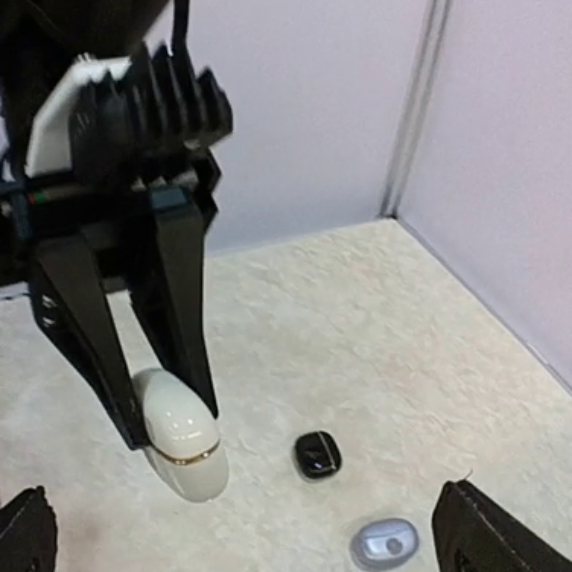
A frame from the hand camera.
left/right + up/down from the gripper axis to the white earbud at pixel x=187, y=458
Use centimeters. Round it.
It's 2 cm left and 4 cm down.
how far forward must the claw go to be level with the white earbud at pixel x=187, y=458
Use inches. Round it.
2 in more.
